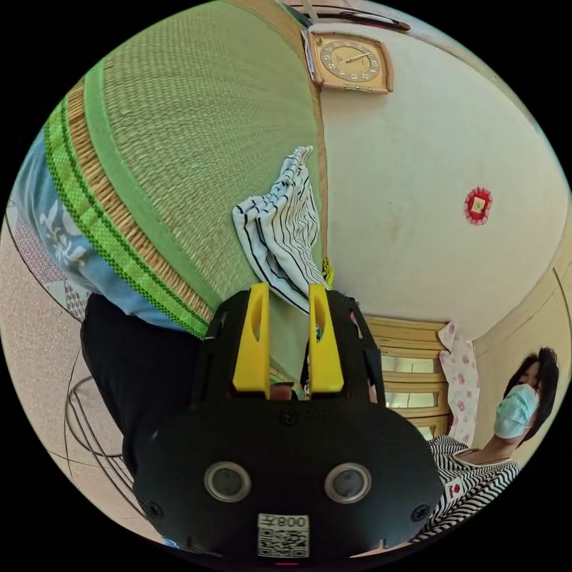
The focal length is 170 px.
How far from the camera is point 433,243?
122.1 cm

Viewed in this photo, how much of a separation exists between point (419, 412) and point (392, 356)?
89.8 centimetres

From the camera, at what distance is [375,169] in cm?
95.3

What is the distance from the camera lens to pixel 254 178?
25.2 cm

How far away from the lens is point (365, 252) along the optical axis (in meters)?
1.557

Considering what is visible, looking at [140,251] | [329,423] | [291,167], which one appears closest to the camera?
[329,423]

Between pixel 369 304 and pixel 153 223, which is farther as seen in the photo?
pixel 369 304

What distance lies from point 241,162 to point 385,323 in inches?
103.85

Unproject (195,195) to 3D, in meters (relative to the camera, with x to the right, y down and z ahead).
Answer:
(-0.094, -0.097, 0.138)

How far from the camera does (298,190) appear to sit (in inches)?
14.53

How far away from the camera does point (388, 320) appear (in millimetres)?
2264

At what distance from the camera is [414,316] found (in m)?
2.126

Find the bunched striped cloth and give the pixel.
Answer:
(283, 223)

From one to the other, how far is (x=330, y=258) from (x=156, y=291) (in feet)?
5.707

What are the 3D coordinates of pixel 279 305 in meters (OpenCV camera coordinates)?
(-0.024, 0.035, 0.433)

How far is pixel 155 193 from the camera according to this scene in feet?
0.314

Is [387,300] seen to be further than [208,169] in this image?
Yes

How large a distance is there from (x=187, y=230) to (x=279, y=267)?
7.43 inches
